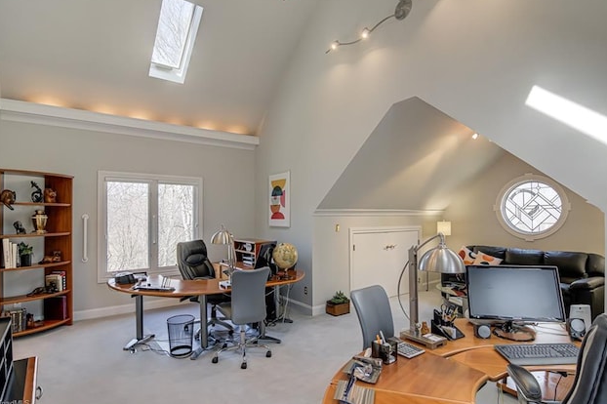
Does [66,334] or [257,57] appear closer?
[66,334]

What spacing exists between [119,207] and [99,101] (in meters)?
1.57

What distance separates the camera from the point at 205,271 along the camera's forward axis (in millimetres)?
4905

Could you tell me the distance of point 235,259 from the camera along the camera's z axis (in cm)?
538

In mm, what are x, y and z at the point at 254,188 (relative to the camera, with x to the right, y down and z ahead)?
(-945, -252, 6546)

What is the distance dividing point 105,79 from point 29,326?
11.0 ft

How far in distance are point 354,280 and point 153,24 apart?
469cm

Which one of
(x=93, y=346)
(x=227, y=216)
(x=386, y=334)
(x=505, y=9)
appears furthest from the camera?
(x=227, y=216)

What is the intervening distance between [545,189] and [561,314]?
4.69 meters

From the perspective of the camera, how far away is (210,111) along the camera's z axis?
19.2 ft

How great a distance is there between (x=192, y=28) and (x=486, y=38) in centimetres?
377

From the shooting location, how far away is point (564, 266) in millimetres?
5257

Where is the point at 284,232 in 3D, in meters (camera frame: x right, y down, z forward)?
(-0.32, 0.51, 5.70)

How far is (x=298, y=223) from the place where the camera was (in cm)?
537

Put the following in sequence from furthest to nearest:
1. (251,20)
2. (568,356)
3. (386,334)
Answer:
(251,20) → (386,334) → (568,356)

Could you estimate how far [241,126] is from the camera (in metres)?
6.30

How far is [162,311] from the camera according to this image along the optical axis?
5.24 meters

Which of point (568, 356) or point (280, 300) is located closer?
point (568, 356)

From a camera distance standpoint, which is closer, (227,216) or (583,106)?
(583,106)

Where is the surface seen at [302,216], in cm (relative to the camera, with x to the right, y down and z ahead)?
(-2, 22, 529)

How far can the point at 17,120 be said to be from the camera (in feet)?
14.5

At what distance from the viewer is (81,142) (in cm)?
486

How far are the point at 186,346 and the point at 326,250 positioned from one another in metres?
2.36
